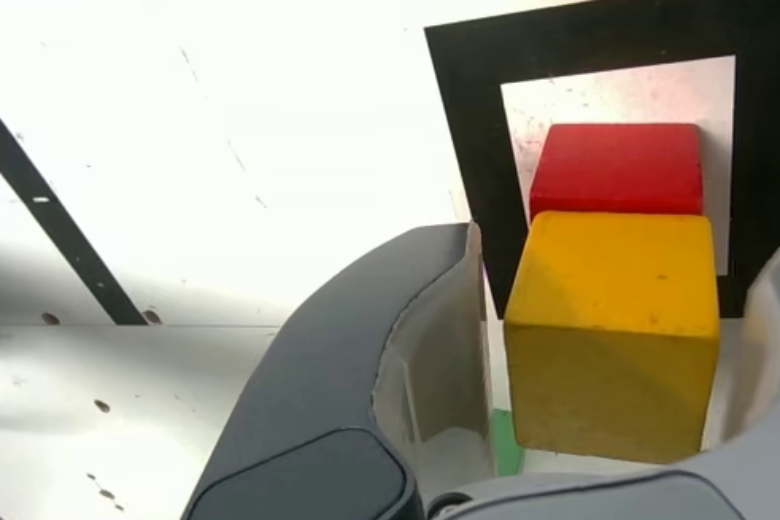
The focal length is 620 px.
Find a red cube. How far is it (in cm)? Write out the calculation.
Position in the image: (596, 167)
Opposite edges: (536, 171), (700, 167)
Apparent size = sqrt((700 - 536)^2 + (171 - 167)^2) = 164 px
Physical size ≈ 3.9 cm
Depth = focal length * physical size / apparent size = 620 * 3.9 / 164 = 14.7 cm
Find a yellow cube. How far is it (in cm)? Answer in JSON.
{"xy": [610, 326], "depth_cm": 11.4}
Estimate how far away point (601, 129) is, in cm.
17.1
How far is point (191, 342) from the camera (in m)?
0.288
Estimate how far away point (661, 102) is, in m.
0.166
